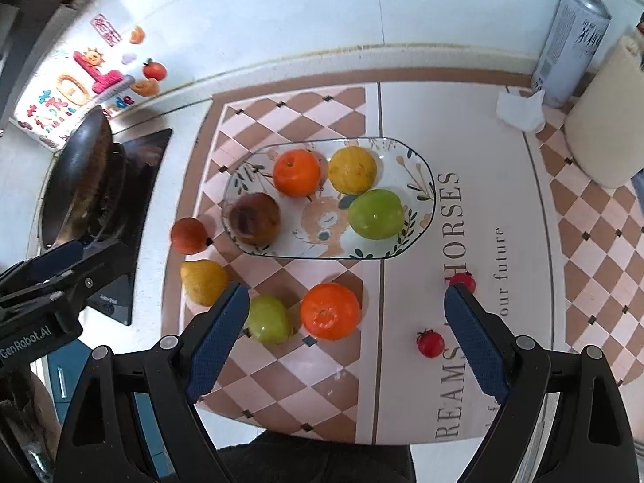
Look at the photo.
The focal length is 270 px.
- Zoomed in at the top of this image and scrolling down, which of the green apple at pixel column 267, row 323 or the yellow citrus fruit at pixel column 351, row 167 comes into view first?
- the yellow citrus fruit
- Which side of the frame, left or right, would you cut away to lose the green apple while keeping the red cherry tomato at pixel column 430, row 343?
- left
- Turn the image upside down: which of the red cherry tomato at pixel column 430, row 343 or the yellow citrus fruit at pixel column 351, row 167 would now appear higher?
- the red cherry tomato
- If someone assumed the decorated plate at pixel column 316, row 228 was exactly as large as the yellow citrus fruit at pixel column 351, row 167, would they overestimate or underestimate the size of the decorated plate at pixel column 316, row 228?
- underestimate
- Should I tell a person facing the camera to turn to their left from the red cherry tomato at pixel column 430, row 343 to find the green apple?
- no
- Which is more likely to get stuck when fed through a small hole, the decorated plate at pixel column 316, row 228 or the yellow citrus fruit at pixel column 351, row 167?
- the decorated plate
